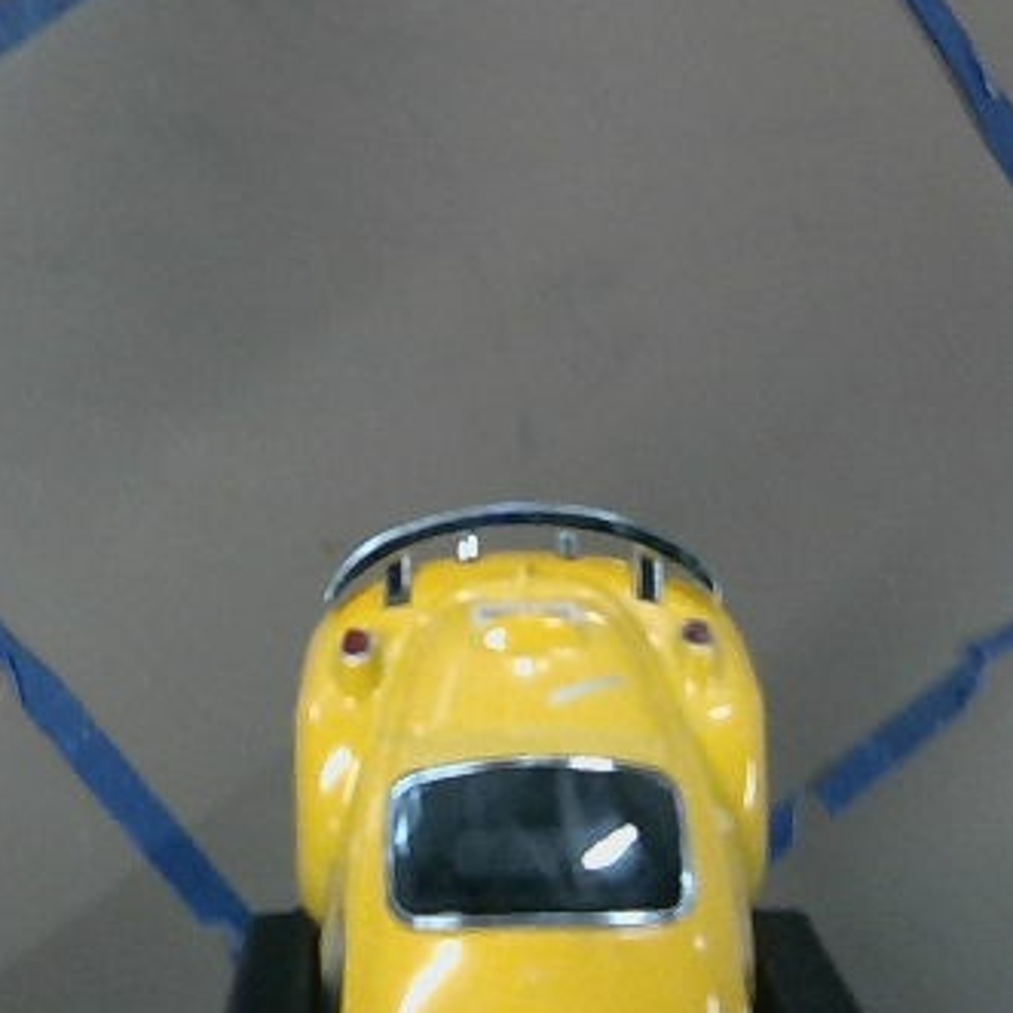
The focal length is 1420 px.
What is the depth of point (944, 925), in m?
0.328
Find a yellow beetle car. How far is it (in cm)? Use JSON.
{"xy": [530, 772], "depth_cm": 13.2}
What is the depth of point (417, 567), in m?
0.166
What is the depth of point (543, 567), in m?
0.157
